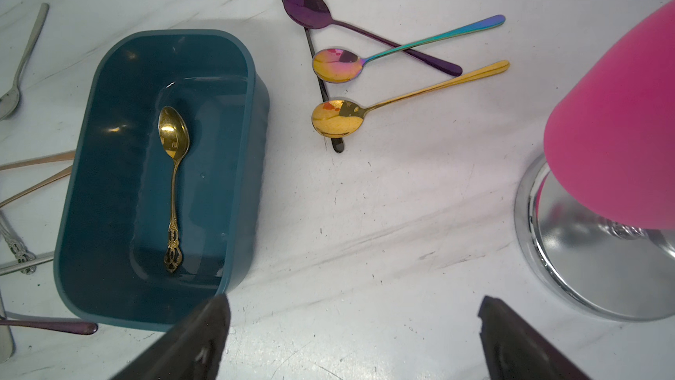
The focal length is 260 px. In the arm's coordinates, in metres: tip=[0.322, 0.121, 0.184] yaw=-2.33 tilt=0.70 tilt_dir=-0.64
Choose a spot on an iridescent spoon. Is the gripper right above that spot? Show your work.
Iridescent spoon: at (338, 65)
Where the gripper would land: (371, 258)
Error right in the image: about -0.031 m
Error up in the image: about 0.183 m
Image right, in the arm's axes = (cos(yaw), sin(yaw)) = (cos(-2.33), sin(-2.33)) = (-0.688, -0.725)
Image up, in the arm's axes = (-sin(yaw), cos(yaw)) = (0.725, -0.688)
Move = error right * image right + error up * image up = -0.031 * (-0.688, -0.725) + 0.183 * (0.725, -0.688) = (0.154, -0.103) m
Target = tip + move = (0.322, 0.121) + (0.154, -0.103) = (0.476, 0.018) m
Distance to move = sqrt(0.154^2 + (-0.103)^2) = 0.185 m
Lined up (within 0.02 m)? 0.185 >= 0.02, so no
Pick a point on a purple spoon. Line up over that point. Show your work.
Purple spoon: at (307, 10)
Where the gripper would land: (371, 258)
Error right in the image: about -0.067 m
Error up in the image: about 0.247 m
Image right, in the arm's axes = (cos(yaw), sin(yaw)) = (cos(-2.33), sin(-2.33)) = (-0.688, -0.725)
Image up, in the arm's axes = (-sin(yaw), cos(yaw)) = (0.725, -0.688)
Move = error right * image right + error up * image up = -0.067 * (-0.688, -0.725) + 0.247 * (0.725, -0.688) = (0.225, -0.121) m
Target = tip + move = (0.322, 0.121) + (0.225, -0.121) = (0.547, 0.000) m
Distance to move = sqrt(0.225^2 + (-0.121)^2) = 0.255 m
Already lined up (within 0.02 m)? 0.255 >= 0.02, so no
